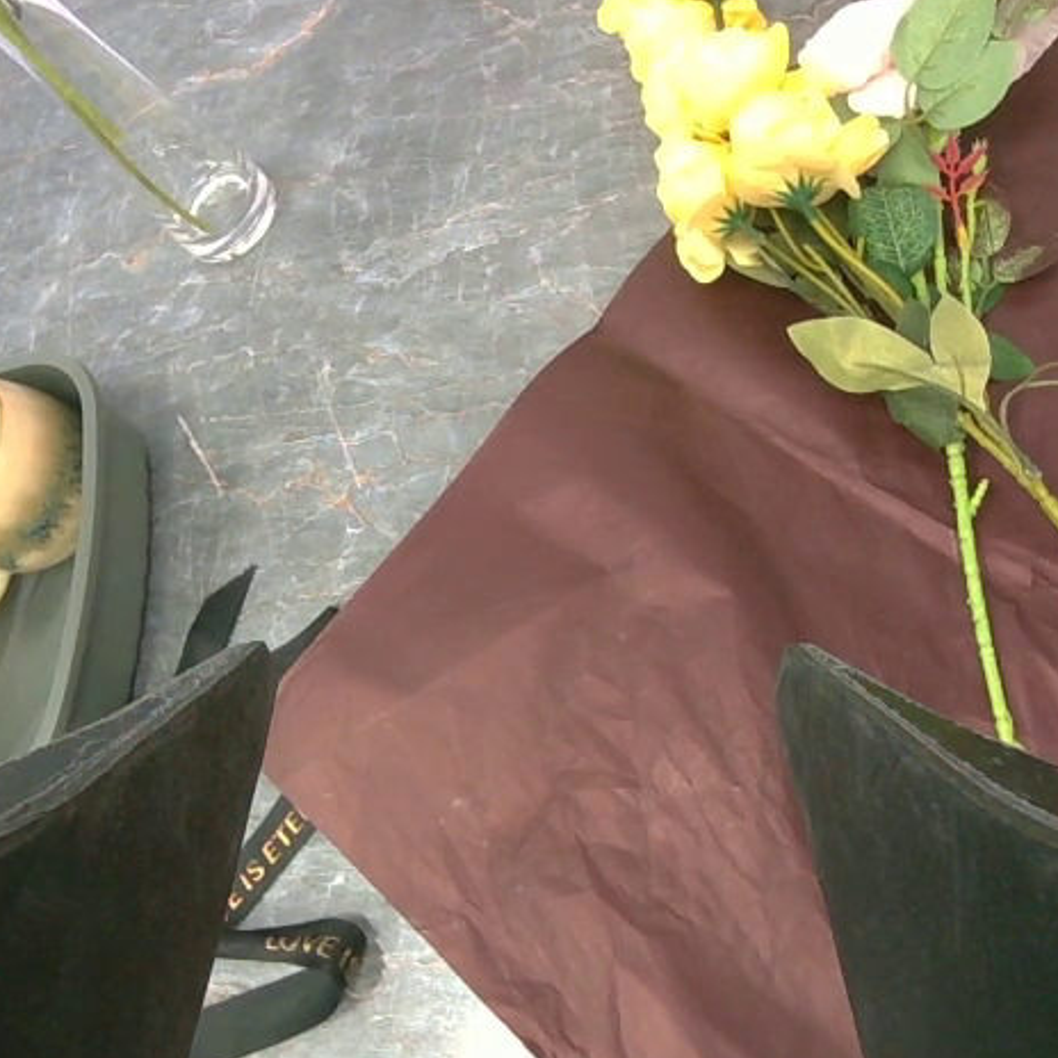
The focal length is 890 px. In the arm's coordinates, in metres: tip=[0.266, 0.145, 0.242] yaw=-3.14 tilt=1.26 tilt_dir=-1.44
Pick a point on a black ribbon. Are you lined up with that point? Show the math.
Black ribbon: at (288, 1006)
Going straight down, the gripper lands at: (738, 791)
Gap right in the picture: about -0.198 m
Gap up in the picture: about -0.082 m
Picture right, in the arm's axes = (cos(yaw), sin(yaw)) = (cos(-3.14), sin(-3.14)) = (-1.000, -0.002)
Picture up, in the arm's axes = (-sin(yaw), cos(yaw)) = (0.002, -1.000)
Move = gap right * picture right + gap up * picture up = -0.198 * (-1.000, -0.002) + (-0.082) * (0.002, -1.000) = (0.198, 0.082) m
New position = tip + move = (0.266, 0.145) + (0.198, 0.082) = (0.464, 0.227) m
Distance to move = sqrt(0.198^2 + 0.082^2) = 0.214 m
Lined up (within 0.02 m)? 0.214 >= 0.02, so no
